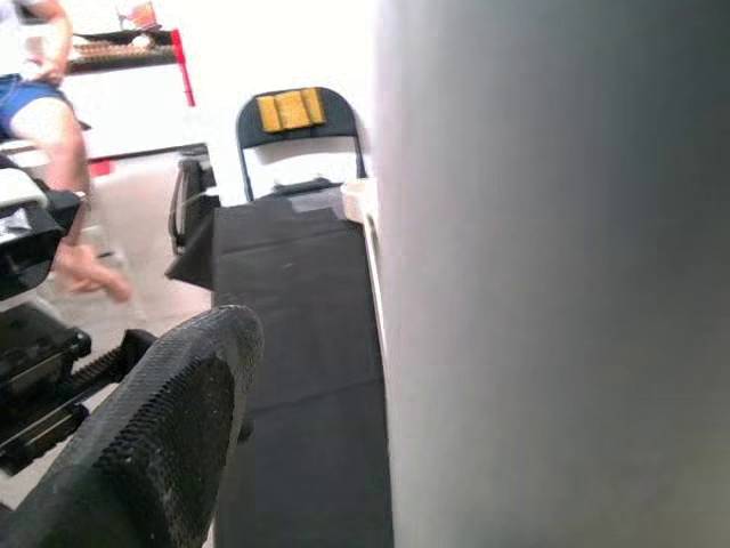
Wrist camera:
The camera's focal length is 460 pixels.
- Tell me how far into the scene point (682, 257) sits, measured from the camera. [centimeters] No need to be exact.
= 7
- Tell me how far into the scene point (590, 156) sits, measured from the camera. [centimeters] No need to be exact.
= 7
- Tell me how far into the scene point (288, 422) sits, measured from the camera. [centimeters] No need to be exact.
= 29
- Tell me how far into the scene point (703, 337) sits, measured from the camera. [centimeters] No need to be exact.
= 8
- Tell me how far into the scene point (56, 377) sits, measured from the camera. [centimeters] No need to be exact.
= 21
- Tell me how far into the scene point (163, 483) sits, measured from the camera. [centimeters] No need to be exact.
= 6
